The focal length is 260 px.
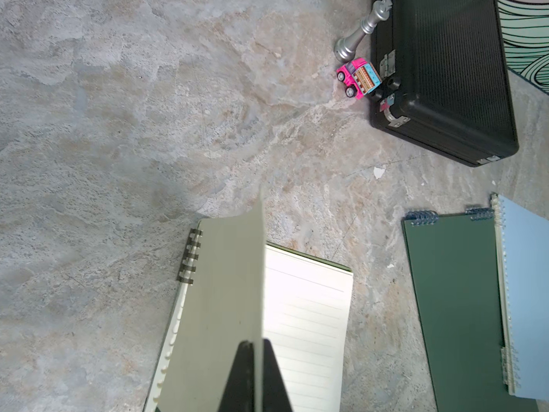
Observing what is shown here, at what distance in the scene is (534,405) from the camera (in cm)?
39.2

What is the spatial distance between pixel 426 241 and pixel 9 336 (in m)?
0.44

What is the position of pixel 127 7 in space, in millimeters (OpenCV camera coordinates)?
(-151, -191, 252)

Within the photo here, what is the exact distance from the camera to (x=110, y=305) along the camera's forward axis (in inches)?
7.92

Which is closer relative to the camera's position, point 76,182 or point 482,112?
point 76,182

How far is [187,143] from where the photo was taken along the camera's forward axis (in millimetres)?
253

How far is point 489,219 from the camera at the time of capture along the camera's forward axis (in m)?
0.43

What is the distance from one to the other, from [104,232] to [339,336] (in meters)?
0.25

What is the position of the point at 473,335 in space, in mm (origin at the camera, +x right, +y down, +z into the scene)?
(260, 159, 366)

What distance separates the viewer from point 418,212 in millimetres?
369

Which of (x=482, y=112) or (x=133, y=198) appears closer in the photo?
(x=133, y=198)

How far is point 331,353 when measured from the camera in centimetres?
27.7

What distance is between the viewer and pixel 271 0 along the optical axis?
1.085 ft

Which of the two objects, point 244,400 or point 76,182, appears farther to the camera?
point 76,182

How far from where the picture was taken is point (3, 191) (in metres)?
0.18

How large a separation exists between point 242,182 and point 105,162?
0.13m

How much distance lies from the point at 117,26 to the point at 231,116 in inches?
5.40

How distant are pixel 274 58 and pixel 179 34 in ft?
0.37

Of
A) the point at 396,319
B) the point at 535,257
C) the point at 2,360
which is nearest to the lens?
the point at 2,360

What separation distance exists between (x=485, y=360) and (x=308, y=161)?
340 millimetres

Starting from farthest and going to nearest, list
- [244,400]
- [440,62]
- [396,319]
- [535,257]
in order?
[535,257], [440,62], [396,319], [244,400]

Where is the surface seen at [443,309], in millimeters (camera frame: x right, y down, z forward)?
(214, 124, 353)

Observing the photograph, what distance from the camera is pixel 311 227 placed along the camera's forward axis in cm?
29.6
